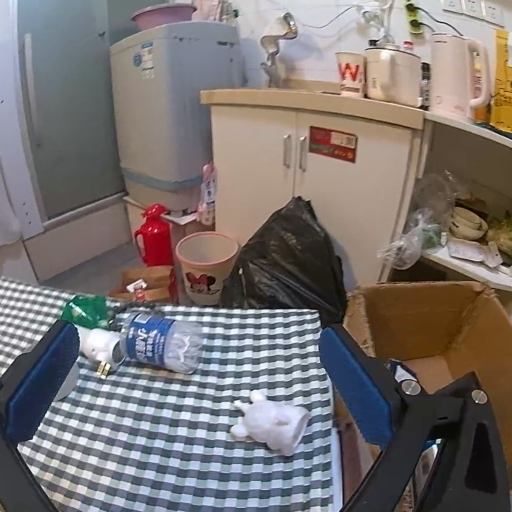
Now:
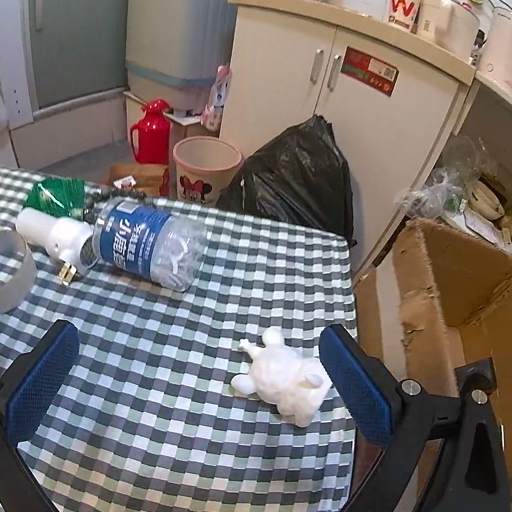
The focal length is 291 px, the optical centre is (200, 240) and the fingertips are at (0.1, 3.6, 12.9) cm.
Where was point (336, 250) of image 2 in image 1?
[309, 322]
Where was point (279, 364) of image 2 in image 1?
[261, 413]
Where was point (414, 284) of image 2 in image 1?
[361, 340]
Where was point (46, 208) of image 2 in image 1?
[78, 322]
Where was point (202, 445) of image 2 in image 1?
[215, 476]
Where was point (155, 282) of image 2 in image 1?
[170, 369]
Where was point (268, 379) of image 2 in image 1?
[255, 423]
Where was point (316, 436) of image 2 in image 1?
[301, 461]
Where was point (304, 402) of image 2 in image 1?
[281, 436]
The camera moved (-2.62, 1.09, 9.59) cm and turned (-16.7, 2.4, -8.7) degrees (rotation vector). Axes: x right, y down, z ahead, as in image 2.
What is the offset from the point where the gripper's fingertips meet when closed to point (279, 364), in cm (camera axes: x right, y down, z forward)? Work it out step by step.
In image 1: (261, 413)
Lens distortion: large, but it mostly cancels out here
Corrected for the turn = (261, 413) rotated by (16.7, -2.4, 8.7) degrees = (224, 318)
Shift in x = 224 - 279 = -55 px
Pixels from centre = 224 - 200 = 24 px
Depth = (focal length × move right - pixels from centre × move ahead) / shift = (291 × (-2.62) - 24 × 9.59) / (-55) = (-762.42 - 230.16) / (-55) = -992.58 / (-55) = 18.0 cm
Right of the camera ≈ 5.4 cm
Down from the camera ≈ 8.5 cm
From the fingertips = (right, down, depth) - fingertips = (5.4, 8.5, 18.0) - (0.1, 3.6, 12.9) = (5.3, 4.9, 5.1) cm
Between the fingers? no
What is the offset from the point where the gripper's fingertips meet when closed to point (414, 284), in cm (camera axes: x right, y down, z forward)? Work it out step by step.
In image 1: (361, 340)
Lens distortion: too large to triangulate
Estimated depth ≈ 16.7 cm
Right of the camera ≈ 15.6 cm
Down from the camera ≈ 3.2 cm
From the fingertips = (right, down, depth) - fingertips = (15.6, 3.2, 16.7) - (0.1, 3.6, 12.9) = (15.5, -0.4, 3.8) cm
Between the fingers? no
